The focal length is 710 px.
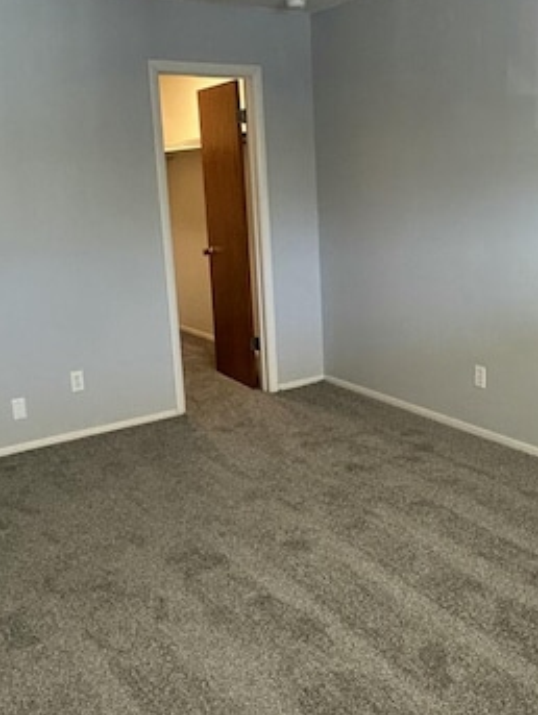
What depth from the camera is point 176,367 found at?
4492 mm

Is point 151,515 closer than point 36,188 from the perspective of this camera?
Yes

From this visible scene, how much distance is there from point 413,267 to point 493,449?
1.14 meters

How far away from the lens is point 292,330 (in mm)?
4901

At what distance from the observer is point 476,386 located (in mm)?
3866

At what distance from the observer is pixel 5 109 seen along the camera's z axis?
3710 mm

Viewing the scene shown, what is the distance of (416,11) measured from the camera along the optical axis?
12.3ft

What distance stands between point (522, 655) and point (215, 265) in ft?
11.9

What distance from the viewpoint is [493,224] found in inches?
140

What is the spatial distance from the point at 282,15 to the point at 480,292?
2.18 m

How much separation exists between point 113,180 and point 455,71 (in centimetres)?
197

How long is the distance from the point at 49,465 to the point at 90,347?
2.36ft

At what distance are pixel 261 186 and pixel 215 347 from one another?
1491mm

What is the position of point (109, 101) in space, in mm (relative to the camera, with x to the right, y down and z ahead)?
(-863, -1436, 3951)

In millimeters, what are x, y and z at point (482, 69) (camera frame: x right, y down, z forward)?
(1085, -1457, 3443)

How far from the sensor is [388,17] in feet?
12.8

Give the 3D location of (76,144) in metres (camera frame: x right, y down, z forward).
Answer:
(-1.03, -1.18, 3.92)

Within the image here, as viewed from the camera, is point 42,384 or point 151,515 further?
point 42,384

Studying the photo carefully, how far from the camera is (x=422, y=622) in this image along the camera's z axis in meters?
2.38

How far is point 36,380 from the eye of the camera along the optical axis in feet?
13.4
